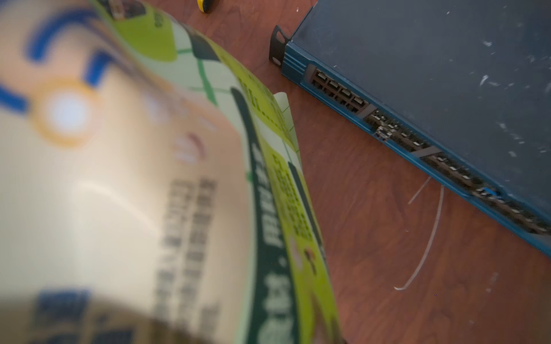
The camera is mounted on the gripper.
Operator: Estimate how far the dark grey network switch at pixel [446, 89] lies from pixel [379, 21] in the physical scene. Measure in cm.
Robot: Straight line: 8.7 centimetres.
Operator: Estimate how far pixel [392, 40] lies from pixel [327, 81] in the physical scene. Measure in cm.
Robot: Straight line: 7.1 centimetres.
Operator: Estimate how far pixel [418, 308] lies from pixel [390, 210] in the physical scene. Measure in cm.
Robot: Straight line: 9.2 centimetres.
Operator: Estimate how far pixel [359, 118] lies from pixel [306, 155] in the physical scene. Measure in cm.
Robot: Straight line: 6.5 centimetres.
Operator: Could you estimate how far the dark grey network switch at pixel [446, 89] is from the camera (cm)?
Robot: Depth: 17.9 centimetres.
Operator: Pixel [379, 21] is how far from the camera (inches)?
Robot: I'd say 7.3 inches.
